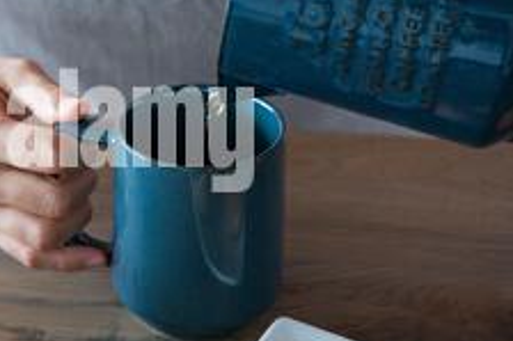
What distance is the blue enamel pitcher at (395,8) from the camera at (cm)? 94.2 cm
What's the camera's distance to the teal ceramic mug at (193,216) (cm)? 98.4 cm
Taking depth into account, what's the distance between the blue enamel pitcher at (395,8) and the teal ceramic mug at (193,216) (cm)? 14.6 cm
